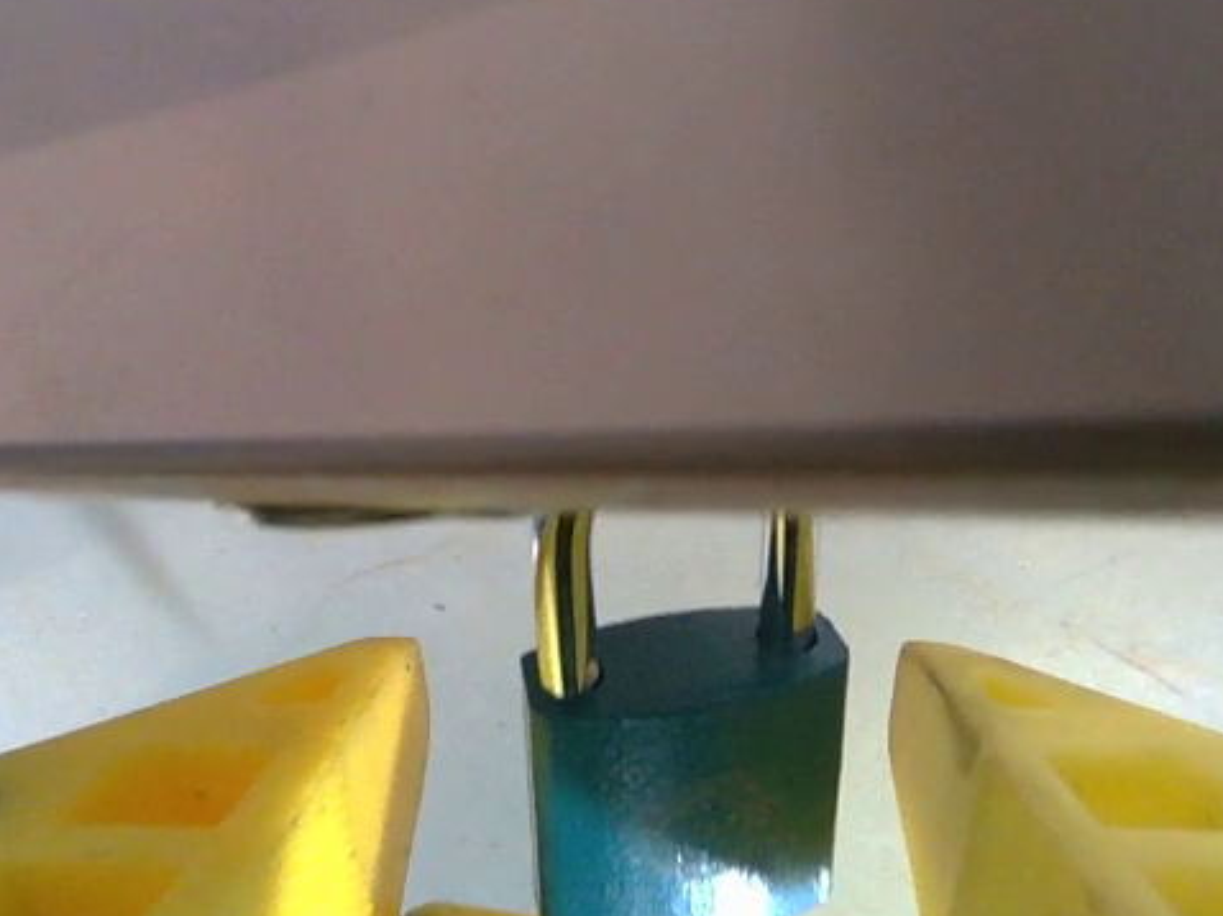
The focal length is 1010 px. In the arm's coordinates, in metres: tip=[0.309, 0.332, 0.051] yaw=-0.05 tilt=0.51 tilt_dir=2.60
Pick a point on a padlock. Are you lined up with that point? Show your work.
Padlock: at (681, 794)
Where the gripper would land: (659, 689)
Offset right in the picture ~ 0.007 m
Offset up in the picture ~ -0.001 m
Picture right, in the arm's axes = (cos(yaw), sin(yaw)) = (cos(-0.05), sin(-0.05)) = (0.999, -0.050)
Picture up, in the arm's axes = (-sin(yaw), cos(yaw)) = (0.050, 0.999)
Move = offset right * picture right + offset up * picture up = 0.007 * (0.999, -0.050) + (-0.001) * (0.050, 0.999) = (0.007, -0.001) m
New position = tip + move = (0.309, 0.332) + (0.007, -0.001) = (0.316, 0.331) m
Length of the move = sqrt(0.007**2 + (-0.001)**2) = 0.007 m
Lined up (within 0.02 m)? 0.007 < 0.02, so yes
